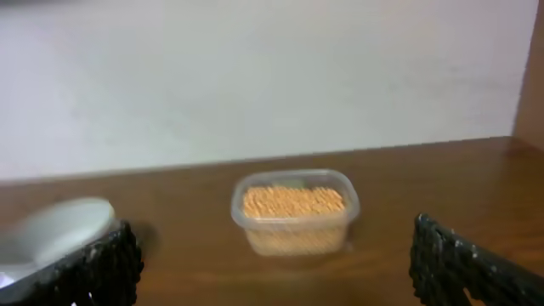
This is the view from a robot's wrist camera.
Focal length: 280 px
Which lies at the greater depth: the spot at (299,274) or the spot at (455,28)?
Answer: the spot at (455,28)
